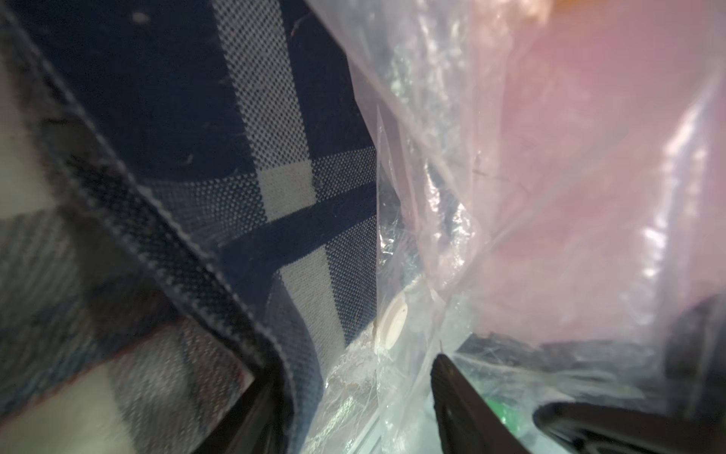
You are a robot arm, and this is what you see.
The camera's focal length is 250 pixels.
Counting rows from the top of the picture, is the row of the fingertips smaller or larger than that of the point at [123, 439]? Smaller.
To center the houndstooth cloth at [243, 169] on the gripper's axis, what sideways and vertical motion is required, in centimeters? 4.8 cm left and 5.9 cm up.
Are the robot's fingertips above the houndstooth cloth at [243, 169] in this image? No.
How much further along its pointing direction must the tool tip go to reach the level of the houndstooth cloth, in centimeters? 4.0 cm.
